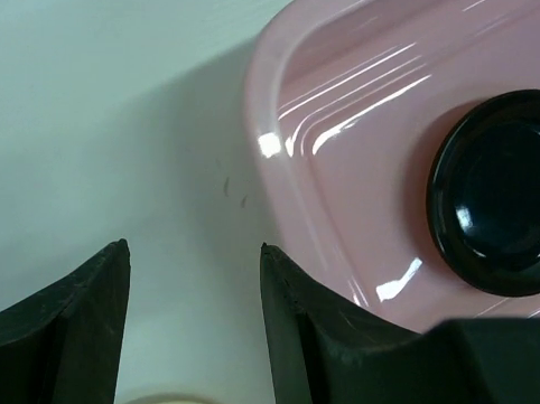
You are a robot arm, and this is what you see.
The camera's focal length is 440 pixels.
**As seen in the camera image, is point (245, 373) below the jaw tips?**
Yes

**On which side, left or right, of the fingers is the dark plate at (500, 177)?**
Right

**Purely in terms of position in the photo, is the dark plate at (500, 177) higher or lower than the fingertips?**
Higher

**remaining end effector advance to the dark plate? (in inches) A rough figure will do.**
5 inches

